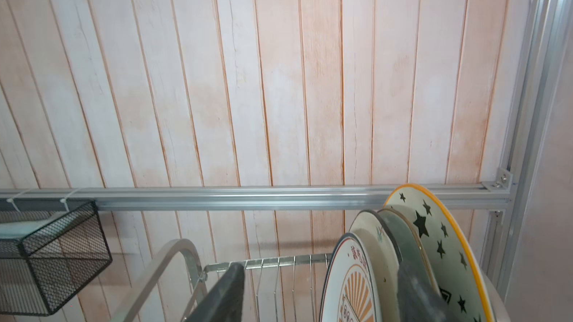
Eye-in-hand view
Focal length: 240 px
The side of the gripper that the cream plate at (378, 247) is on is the right.
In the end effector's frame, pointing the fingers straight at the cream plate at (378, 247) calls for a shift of 6 cm right and 10 cm down.
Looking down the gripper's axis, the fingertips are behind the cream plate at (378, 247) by 10 cm.
